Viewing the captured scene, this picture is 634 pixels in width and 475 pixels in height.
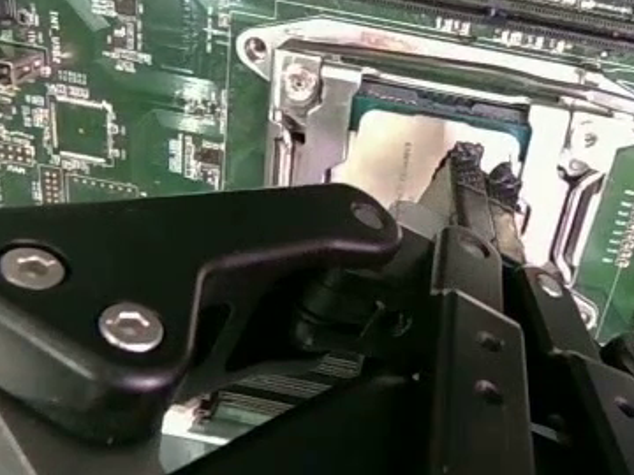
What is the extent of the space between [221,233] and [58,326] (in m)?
0.027

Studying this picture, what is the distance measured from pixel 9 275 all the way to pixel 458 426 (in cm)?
4.9

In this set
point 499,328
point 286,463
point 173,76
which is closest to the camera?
point 286,463

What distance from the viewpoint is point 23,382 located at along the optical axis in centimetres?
7.3

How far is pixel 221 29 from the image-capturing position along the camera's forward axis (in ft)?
0.564

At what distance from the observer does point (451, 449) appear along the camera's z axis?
0.069 meters

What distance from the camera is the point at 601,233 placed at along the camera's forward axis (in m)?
0.172

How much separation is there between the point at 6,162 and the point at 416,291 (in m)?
0.139

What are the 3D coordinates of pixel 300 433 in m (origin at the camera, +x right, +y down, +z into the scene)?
(-0.002, 0.021, 0.076)

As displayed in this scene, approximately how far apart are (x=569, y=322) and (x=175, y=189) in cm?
11.8

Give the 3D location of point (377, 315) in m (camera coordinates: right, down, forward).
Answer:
(0.010, 0.012, 0.109)

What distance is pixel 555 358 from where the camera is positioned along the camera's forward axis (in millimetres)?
99

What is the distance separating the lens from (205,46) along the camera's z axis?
17.5cm

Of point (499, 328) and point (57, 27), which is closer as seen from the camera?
point (499, 328)

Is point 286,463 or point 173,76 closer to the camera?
point 286,463

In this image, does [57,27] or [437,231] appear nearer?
[437,231]

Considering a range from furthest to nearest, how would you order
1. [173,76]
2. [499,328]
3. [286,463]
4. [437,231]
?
[173,76] → [437,231] → [499,328] → [286,463]

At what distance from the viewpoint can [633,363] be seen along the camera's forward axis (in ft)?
0.354

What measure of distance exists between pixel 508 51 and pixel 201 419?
13.7 centimetres

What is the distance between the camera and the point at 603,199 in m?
0.168

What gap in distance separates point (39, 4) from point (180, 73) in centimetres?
3.7

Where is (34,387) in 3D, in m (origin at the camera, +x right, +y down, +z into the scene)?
(-0.028, 0.015, 0.073)

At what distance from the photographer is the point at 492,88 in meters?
0.159
